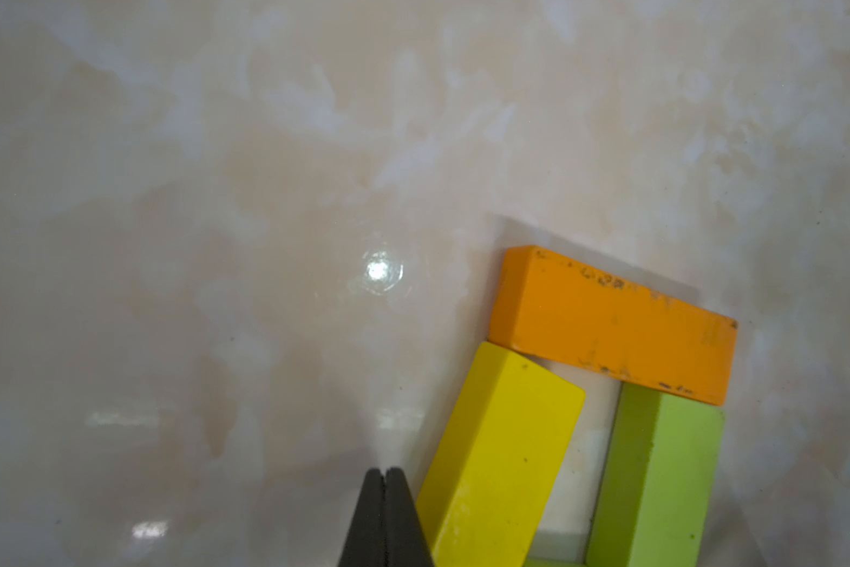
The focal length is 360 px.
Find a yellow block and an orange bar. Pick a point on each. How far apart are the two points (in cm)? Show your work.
Yellow block: at (483, 494), depth ≈ 9.7 cm
Orange bar: at (577, 316), depth ≈ 10.5 cm
Difference across the image ≈ 5.3 cm
Depth difference = 10.5 - 9.7 = 0.8 cm
Total distance = √(difference across the image² + depth difference²) = √(5.3² + 0.8²) = 5.4 cm
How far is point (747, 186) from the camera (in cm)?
14.4
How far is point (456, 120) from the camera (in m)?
0.109
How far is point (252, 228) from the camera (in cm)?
9.4
